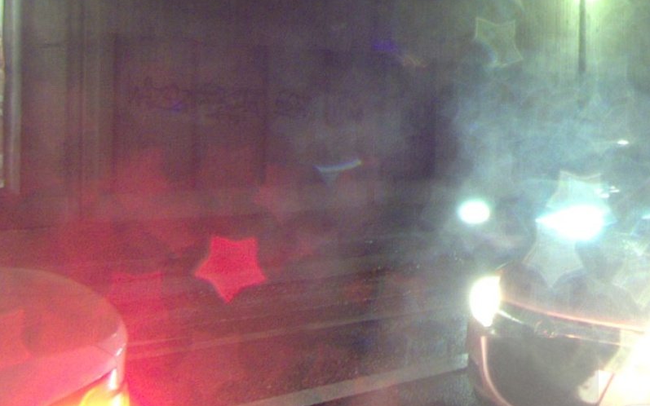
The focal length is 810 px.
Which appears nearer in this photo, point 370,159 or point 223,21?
point 223,21

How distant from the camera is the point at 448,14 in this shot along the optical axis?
1392 centimetres

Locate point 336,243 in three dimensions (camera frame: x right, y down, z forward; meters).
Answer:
(0.16, 0.45, 9.59)

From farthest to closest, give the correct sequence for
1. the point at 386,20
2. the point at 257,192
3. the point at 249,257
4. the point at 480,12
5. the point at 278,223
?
1. the point at 480,12
2. the point at 386,20
3. the point at 257,192
4. the point at 278,223
5. the point at 249,257

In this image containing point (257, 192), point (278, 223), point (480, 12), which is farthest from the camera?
point (480, 12)

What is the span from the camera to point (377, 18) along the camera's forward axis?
13176 millimetres

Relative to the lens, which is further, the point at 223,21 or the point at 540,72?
the point at 540,72

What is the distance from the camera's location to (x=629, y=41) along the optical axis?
16.6 m

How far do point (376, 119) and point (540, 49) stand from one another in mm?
4089

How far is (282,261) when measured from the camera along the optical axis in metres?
8.74

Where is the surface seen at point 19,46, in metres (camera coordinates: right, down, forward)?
(-3.56, -1.82, 10.43)

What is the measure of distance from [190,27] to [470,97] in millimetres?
5202

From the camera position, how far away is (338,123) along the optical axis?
12.9 metres

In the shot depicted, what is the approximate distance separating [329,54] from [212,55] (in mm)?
1860

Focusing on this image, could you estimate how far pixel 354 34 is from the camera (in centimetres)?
1295

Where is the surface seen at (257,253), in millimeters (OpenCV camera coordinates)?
(-688, 512, 9164)

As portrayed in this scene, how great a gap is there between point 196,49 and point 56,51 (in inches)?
69.2

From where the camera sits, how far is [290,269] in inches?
334

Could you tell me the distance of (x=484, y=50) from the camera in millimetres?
14403

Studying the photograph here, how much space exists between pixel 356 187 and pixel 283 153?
144 centimetres

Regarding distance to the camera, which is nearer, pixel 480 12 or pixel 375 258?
pixel 375 258

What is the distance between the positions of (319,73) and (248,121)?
1.37 metres

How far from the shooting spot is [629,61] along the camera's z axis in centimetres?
1656
